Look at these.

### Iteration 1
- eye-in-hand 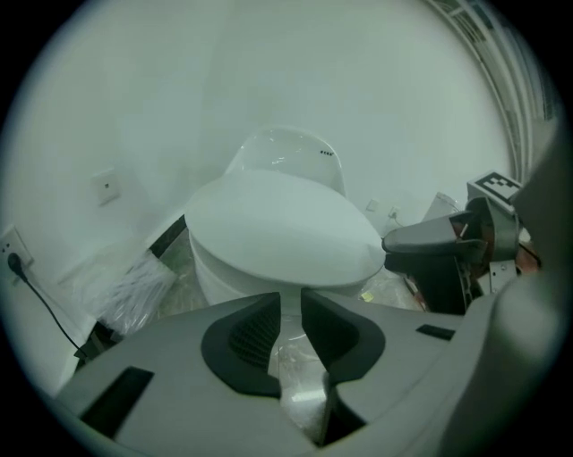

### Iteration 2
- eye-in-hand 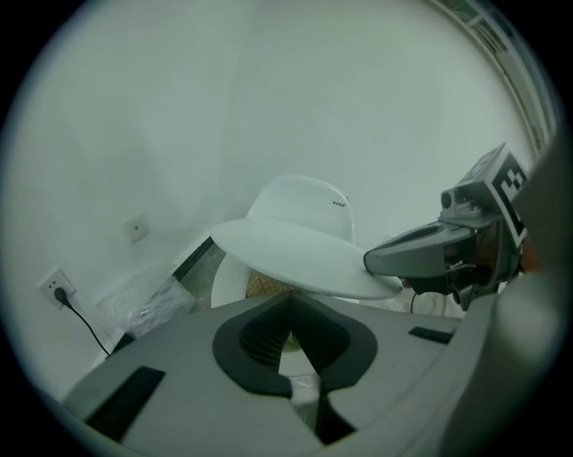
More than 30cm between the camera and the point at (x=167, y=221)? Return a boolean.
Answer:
true
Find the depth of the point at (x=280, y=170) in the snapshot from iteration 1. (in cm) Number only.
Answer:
44.2
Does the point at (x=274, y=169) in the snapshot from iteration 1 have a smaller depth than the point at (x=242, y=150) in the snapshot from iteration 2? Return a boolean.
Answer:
true
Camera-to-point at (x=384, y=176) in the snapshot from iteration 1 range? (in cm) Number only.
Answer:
75.1
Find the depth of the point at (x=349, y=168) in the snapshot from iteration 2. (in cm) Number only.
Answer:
64.6
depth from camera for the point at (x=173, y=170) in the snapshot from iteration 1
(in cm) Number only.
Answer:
51.2
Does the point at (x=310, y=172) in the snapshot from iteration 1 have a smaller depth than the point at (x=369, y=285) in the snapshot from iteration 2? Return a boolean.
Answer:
false
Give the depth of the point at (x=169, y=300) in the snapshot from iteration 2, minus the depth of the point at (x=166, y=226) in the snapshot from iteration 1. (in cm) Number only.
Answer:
-12.4
